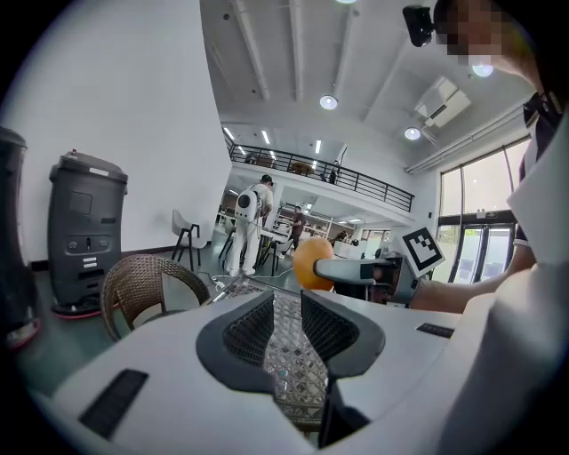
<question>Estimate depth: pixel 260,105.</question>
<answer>From the viewpoint of this photo, pixel 260,105 is 4.59 meters away.</answer>
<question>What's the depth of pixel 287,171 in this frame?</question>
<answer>From the lens, pixel 287,171 is about 4.89 meters away.</answer>
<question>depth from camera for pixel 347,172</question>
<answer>Seen from the camera, pixel 347,172 lies at a depth of 4.62 meters.</answer>
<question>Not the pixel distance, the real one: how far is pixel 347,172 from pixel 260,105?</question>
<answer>The Euclidean distance from pixel 347,172 to pixel 260,105 measures 4.70 meters.</answer>
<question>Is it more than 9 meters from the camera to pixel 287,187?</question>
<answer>No</answer>
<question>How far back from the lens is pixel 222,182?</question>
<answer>In camera coordinates, pixel 222,182 has a depth of 2.84 meters.</answer>
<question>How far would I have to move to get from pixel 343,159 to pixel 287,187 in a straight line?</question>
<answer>The 3D distance between pixel 343,159 and pixel 287,187 comes to 2.58 meters.</answer>
